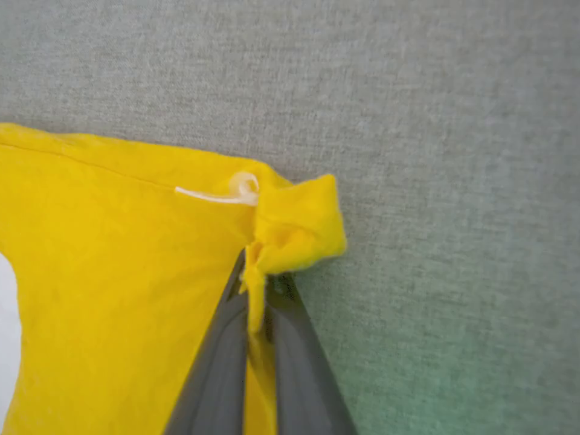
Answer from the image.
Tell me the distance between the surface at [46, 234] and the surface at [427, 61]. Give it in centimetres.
15.8
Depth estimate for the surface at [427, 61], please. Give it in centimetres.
9.9
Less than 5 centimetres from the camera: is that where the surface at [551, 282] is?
No
